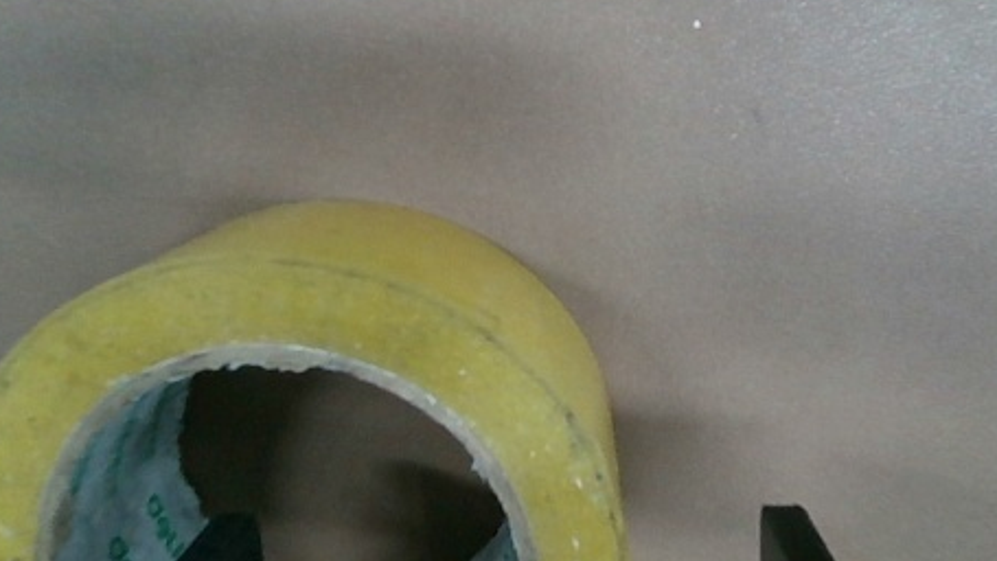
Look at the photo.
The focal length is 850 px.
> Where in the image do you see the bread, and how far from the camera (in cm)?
The camera can't see the bread from here.
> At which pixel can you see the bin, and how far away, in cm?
I can't see the bin here.
